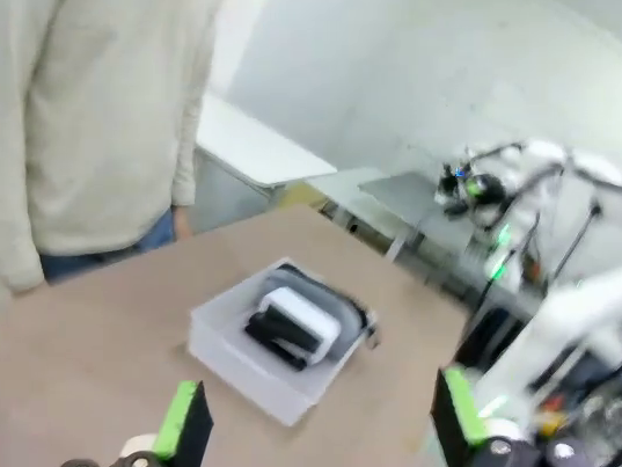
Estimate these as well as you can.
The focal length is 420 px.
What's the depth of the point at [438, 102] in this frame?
3.33 metres
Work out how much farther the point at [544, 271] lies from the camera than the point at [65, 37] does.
1.93 metres
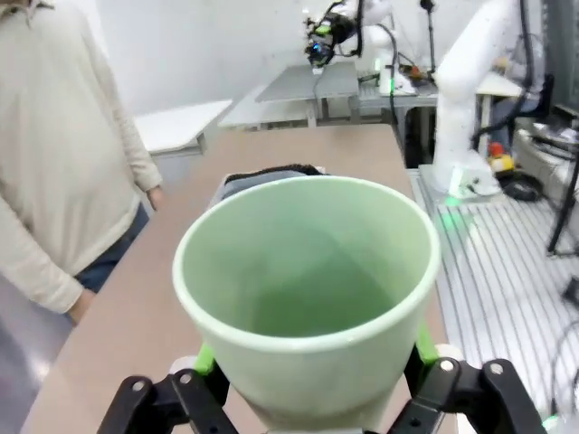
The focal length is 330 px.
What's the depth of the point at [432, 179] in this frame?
0.91 metres
